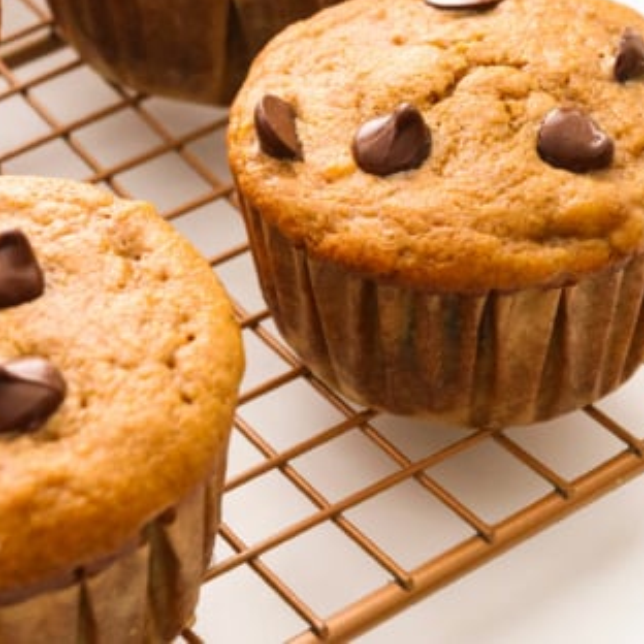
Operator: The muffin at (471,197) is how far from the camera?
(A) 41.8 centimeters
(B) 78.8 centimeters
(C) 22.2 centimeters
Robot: A
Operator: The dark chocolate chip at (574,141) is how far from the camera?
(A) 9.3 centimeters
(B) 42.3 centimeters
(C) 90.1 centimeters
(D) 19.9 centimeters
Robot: B
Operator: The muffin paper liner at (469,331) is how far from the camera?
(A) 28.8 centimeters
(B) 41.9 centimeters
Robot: B
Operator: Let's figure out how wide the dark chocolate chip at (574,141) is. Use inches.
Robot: 0.5 inches
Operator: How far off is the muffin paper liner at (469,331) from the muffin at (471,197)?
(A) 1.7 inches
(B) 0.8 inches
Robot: B
